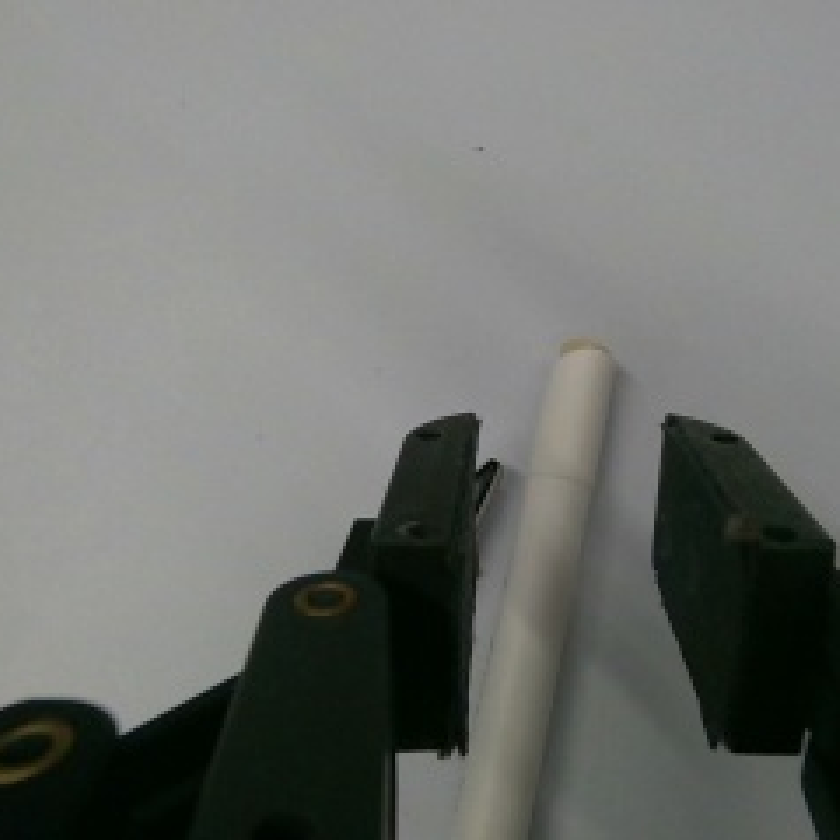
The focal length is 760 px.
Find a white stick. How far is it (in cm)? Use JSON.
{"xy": [505, 757], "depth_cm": 12.4}
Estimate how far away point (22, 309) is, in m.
0.17
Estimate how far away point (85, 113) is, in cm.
18.9
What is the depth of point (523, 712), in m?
0.13
